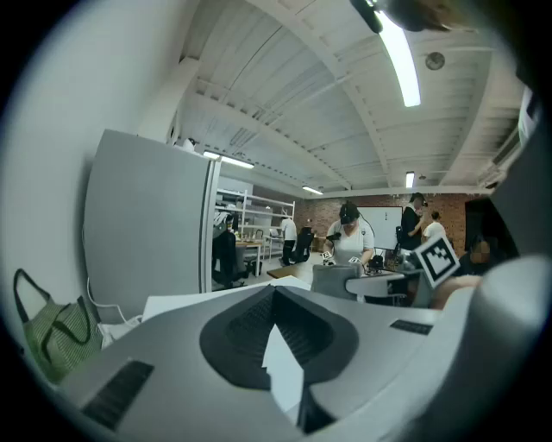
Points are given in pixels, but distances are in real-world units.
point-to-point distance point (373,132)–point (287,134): 1.84 metres
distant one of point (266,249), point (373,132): Point (266,249)
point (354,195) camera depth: 5.35 metres
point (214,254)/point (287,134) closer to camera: Point (214,254)
